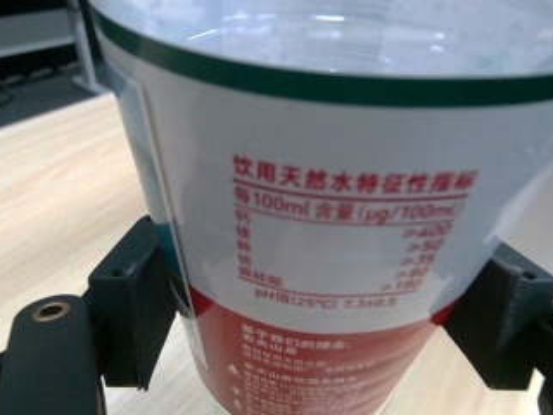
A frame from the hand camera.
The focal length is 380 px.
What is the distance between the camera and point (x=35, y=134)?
It's about 36.3 centimeters away.
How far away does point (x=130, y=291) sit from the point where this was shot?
The camera is 6.7 centimeters from point (x=130, y=291).
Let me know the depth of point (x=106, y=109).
About 41.3 centimeters from the camera.
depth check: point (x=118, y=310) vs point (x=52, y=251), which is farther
Farther: point (x=52, y=251)
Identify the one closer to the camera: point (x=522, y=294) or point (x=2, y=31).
Point (x=522, y=294).
